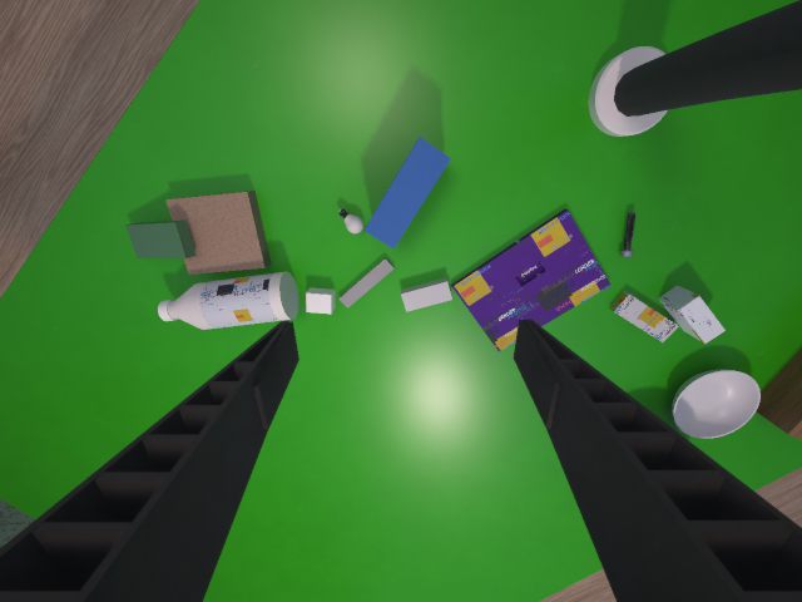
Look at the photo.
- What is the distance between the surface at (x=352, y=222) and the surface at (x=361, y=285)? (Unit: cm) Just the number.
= 9.1
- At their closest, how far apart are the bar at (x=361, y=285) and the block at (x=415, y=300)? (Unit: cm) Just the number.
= 3.2
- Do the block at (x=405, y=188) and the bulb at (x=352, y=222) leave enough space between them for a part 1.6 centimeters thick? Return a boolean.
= False
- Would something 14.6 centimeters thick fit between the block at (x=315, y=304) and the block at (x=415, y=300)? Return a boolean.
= False
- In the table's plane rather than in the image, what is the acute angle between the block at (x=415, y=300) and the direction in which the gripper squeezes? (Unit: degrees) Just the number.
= 16
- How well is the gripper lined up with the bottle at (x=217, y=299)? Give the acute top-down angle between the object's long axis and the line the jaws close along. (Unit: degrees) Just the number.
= 7
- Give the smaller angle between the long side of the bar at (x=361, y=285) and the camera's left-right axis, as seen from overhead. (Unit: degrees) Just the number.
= 41
